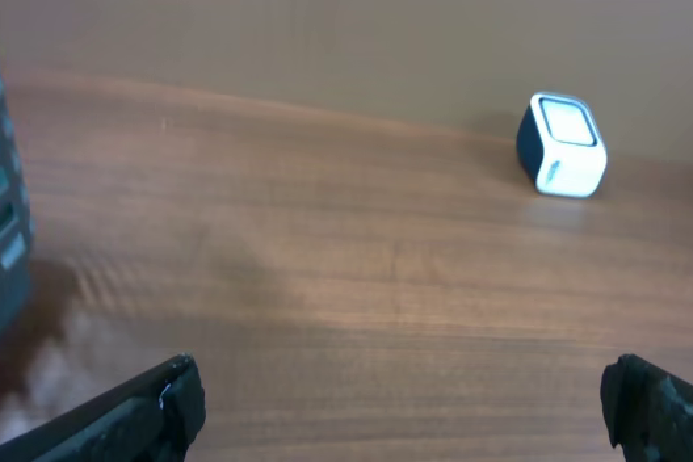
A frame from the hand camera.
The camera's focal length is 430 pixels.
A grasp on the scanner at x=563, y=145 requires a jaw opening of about 12 cm.
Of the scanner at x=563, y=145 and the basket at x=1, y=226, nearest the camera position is the basket.
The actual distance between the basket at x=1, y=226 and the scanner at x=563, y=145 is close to 52 cm.
